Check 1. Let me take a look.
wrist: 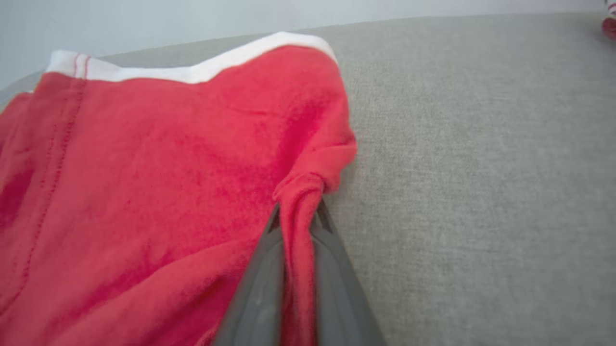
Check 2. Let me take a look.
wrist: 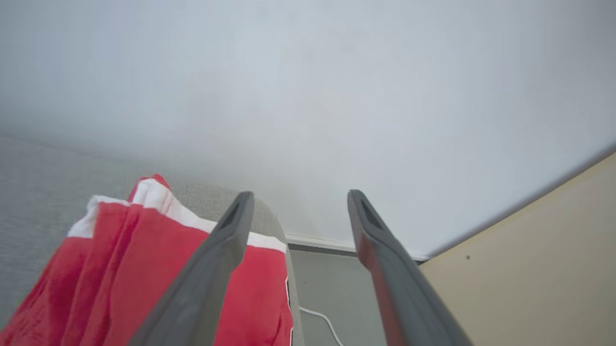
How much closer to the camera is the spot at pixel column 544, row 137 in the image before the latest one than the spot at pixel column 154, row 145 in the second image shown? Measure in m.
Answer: 0.250 m
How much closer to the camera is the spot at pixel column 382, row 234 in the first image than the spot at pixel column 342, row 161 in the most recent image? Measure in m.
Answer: 0.339 m
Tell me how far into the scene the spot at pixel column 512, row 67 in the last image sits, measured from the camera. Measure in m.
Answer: About 0.366 m
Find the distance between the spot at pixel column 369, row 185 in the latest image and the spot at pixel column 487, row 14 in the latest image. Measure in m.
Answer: About 0.323 m
